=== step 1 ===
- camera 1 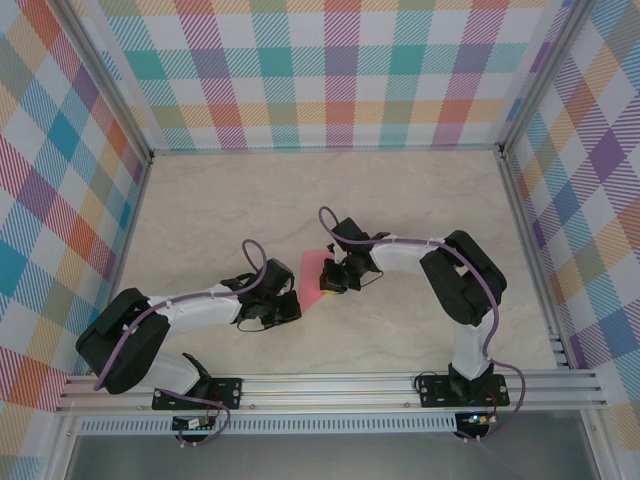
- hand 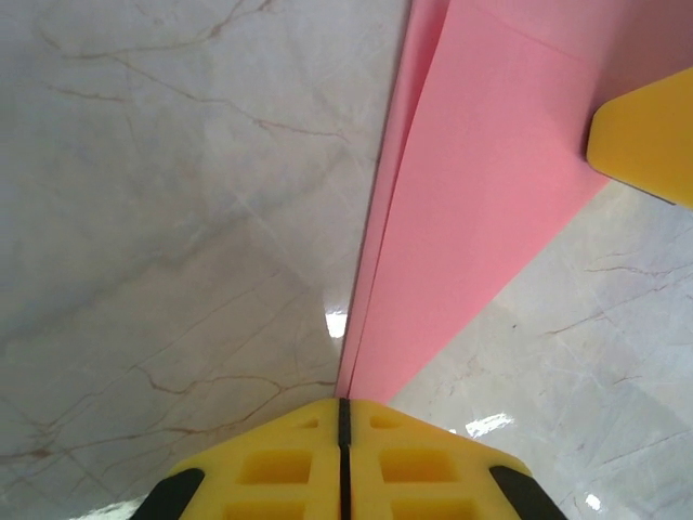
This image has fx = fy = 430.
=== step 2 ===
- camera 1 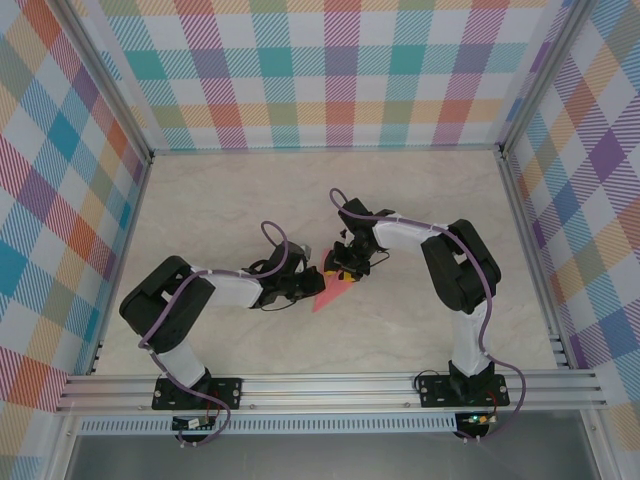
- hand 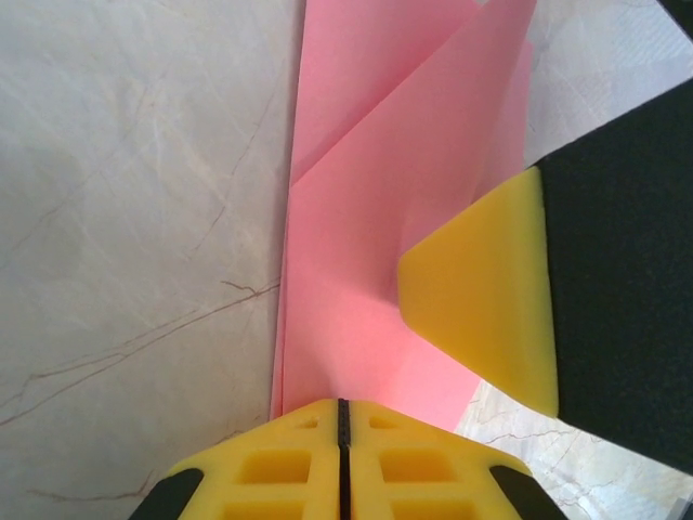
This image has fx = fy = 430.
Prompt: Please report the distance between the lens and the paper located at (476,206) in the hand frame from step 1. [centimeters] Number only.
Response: 9.4

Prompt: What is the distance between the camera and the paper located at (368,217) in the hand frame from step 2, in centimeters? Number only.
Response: 10.0

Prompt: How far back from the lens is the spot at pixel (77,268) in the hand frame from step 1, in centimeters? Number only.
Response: 6.2

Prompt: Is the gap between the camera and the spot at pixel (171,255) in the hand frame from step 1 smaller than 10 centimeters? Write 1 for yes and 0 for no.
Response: 1

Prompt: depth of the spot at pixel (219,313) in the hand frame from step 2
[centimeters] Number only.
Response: 7.9

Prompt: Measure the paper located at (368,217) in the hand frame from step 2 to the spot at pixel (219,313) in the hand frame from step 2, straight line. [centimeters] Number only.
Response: 4.1

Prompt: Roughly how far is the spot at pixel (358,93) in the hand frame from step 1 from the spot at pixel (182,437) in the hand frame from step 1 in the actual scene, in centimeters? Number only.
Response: 7.0

